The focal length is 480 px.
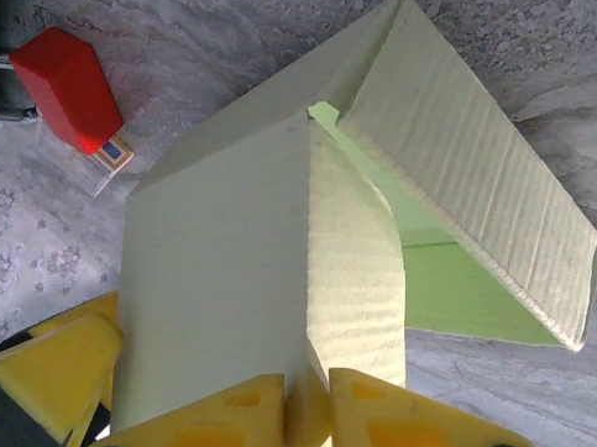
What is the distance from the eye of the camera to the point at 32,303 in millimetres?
662

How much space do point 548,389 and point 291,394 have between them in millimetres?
210

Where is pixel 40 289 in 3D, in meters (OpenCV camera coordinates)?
(-0.357, 0.091, 0.668)

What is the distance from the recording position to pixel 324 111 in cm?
9.5

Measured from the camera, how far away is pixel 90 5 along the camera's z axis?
214 mm

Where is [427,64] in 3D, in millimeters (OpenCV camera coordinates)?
(28, -35, 104)

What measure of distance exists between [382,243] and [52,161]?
0.411m

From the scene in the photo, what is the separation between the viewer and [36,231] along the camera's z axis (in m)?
0.668

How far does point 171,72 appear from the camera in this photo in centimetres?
22.0

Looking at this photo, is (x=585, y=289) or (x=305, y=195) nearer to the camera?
(x=305, y=195)

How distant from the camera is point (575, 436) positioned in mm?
273

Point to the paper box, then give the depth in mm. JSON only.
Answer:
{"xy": [225, 262], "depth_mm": 119}

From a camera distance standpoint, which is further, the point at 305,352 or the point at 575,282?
the point at 575,282

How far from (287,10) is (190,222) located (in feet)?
0.248

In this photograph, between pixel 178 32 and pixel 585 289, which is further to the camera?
pixel 178 32

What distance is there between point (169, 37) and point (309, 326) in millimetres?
156

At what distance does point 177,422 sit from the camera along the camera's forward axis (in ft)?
0.238

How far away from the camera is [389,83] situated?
0.319 feet
